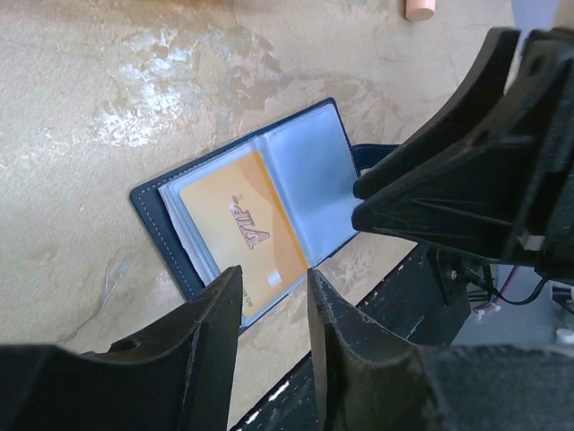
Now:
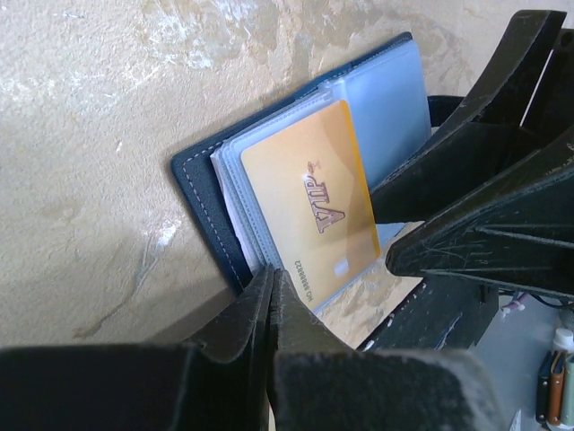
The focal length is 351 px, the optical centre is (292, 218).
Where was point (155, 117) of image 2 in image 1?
[107, 183]
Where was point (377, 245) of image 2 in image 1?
[303, 260]
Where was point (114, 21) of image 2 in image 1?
[73, 126]
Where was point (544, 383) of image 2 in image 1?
hidden
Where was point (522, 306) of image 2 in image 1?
[498, 307]
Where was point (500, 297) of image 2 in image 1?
[469, 300]
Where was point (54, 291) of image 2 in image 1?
[41, 309]
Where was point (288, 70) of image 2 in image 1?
[211, 135]
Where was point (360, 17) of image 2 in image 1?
[272, 85]
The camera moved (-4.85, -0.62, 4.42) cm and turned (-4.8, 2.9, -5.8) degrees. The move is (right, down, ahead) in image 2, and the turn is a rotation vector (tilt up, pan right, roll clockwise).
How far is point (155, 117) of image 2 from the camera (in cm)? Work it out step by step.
Match in image 1: (107, 183)
Lens distortion: small
With the camera's turn undone = (107, 183) rotated by (4.8, -2.9, 5.8) degrees = (87, 131)
Disparity in x = 87 - 155 = -68 px
Pixels from centre = 87 - 292 = -205 px
Depth = (focal length * move right - pixels from centre * move ahead) / disparity = (351 * (-4.85) - (-205) * 4.42) / (-68) = (-1702.35 - (-906.1)) / (-68) = -796.25 / (-68) = 11.7 cm
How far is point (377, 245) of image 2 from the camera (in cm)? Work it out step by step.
Match in image 1: (303, 260)
Lens distortion: small
With the camera's turn undone = (303, 260) rotated by (4.8, -2.9, 5.8) degrees = (282, 230)
Disparity in x = 282 - 377 = -95 px
Pixels from centre = 282 - 292 = -10 px
Depth = (focal length * move right - pixels from centre * move ahead) / disparity = (351 * (-4.85) - (-10) * 4.42) / (-95) = (-1702.35 - (-44.2)) / (-95) = -1658.15 / (-95) = 17.5 cm
